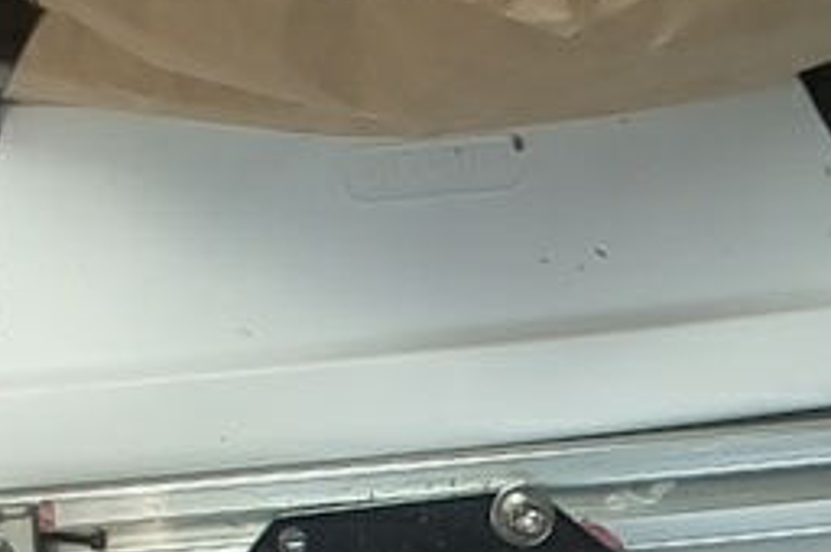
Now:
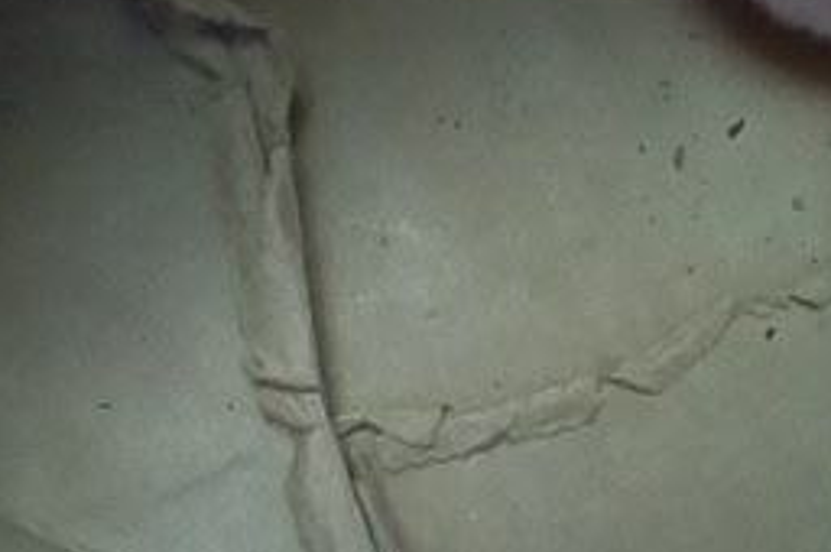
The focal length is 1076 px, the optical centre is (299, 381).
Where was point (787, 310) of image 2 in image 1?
out of view
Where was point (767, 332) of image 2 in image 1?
out of view
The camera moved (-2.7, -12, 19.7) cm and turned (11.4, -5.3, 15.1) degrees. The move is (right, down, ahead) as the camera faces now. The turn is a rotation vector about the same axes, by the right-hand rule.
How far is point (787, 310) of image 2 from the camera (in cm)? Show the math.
In image 1: out of view, so can't triangulate
Depth: about 11.9 cm
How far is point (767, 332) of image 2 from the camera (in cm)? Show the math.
In image 1: out of view, so can't triangulate
Depth: about 12.0 cm
